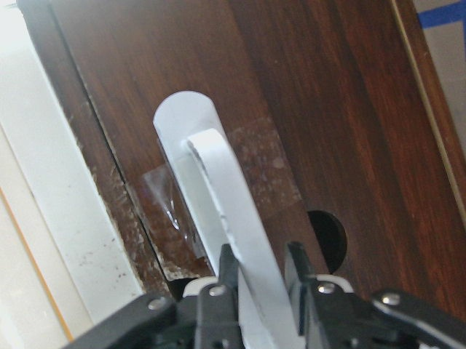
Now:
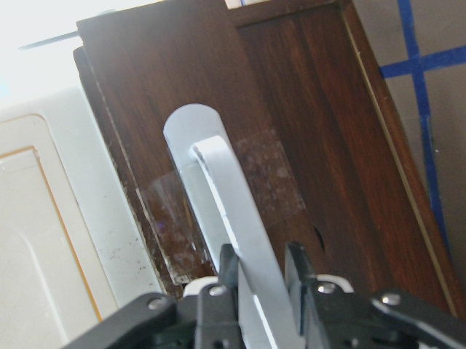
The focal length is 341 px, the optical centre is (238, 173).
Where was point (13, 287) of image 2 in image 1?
out of view
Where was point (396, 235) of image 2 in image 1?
[432, 225]
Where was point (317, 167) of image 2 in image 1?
[339, 143]
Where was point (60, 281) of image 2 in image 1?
[16, 295]
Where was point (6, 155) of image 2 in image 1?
out of view
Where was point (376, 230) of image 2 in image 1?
[409, 219]
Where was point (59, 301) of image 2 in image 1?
[16, 320]
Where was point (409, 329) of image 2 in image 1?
on the gripper
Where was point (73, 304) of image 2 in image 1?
[36, 323]
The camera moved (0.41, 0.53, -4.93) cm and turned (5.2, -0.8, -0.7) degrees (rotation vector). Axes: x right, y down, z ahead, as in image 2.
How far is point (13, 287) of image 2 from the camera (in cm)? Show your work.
Same point in image 1: out of view, so can't triangulate
Depth by eye ≈ 19.7 cm
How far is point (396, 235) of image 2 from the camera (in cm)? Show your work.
Same point in image 1: (432, 225)
Lens distortion: small
Without the rotation = (432, 225) rotated by (-5.2, 0.8, 0.7) degrees = (441, 260)
Parallax in x = 441 − 396 = 45 px
Pixels from centre = 441 − 238 = 203 px
Depth = (focal length × move right − pixels from centre × move ahead) ÷ parallax = (341 × 0.41 − 203 × (-4.93)) ÷ 45 = (139.81 − (-1000.79)) ÷ 45 = 1140.6 ÷ 45 = 25.3 cm
